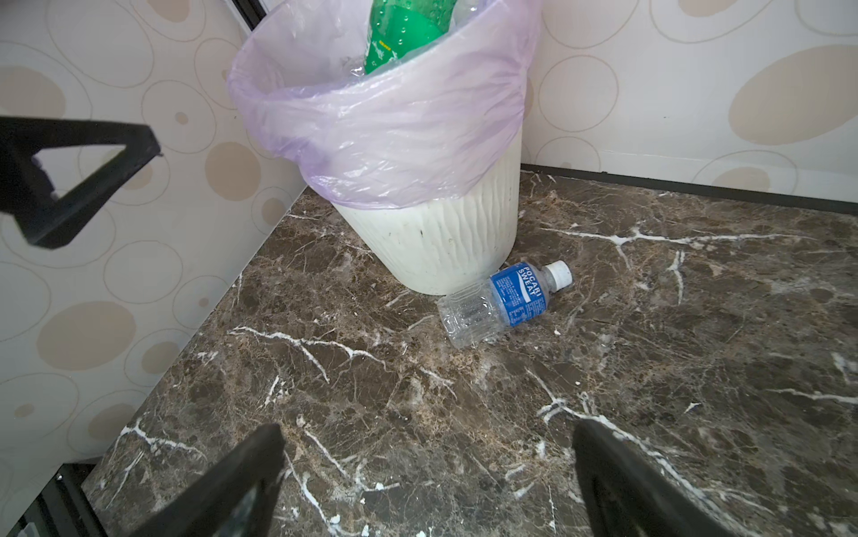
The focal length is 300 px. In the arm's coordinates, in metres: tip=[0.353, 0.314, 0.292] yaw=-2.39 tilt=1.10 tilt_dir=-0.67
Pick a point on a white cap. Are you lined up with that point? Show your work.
White cap: pixel (558, 269)
Spot straight below the gripper: (503, 472)
Error right in the image ≈ 0.097 m
Error up in the image ≈ 0.186 m
Image right, in the arm's axes = (cos(yaw), sin(yaw)) = (cos(-2.39), sin(-2.39)) = (-0.731, -0.683)
Image up, in the arm's axes = (-sin(yaw), cos(yaw)) = (0.683, -0.731)
Move = error right × image right + error up × image up = 0.097 × (-0.731, -0.683) + 0.186 × (0.683, -0.731) = (0.056, -0.202) m
Target = tip + move = (0.353, 0.314) + (0.056, -0.202) = (0.409, 0.112) m
Length of the move = √(0.056² + (-0.202)²) = 0.210 m
Lined up (within 0.02 m)? 0.210 ≥ 0.02, so no
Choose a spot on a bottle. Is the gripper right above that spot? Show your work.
Bottle: pixel (507, 299)
Spot straight below the gripper: (503, 472)
Error right in the image ≈ 0.033 m
Error up in the image ≈ 0.153 m
Image right, in the arm's axes = (cos(yaw), sin(yaw)) = (cos(-2.39), sin(-2.39)) = (-0.731, -0.683)
Image up, in the arm's axes = (-sin(yaw), cos(yaw)) = (0.683, -0.731)
Move = error right × image right + error up × image up = 0.033 × (-0.731, -0.683) + 0.153 × (0.683, -0.731) = (0.080, -0.134) m
Target = tip + move = (0.353, 0.314) + (0.080, -0.134) = (0.433, 0.180) m
Length of the move = √(0.080² + (-0.134)²) = 0.156 m
Lined up (within 0.02 m)? 0.156 ≥ 0.02, so no
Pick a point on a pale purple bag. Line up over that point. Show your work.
Pale purple bag: pixel (391, 138)
Spot straight below the gripper: (503, 472)
Error right in the image ≈ -0.024 m
Error up in the image ≈ 0.166 m
Image right, in the arm's axes = (cos(yaw), sin(yaw)) = (cos(-2.39), sin(-2.39)) = (-0.731, -0.683)
Image up, in the arm's axes = (-sin(yaw), cos(yaw)) = (0.683, -0.731)
Move = error right × image right + error up × image up = -0.024 × (-0.731, -0.683) + 0.166 × (0.683, -0.731) = (0.131, -0.105) m
Target = tip + move = (0.353, 0.314) + (0.131, -0.105) = (0.484, 0.209) m
Length of the move = √(0.131² + (-0.105)²) = 0.168 m
Lined up to begin with (within 0.02 m)? 0.168 ≥ 0.02, so no
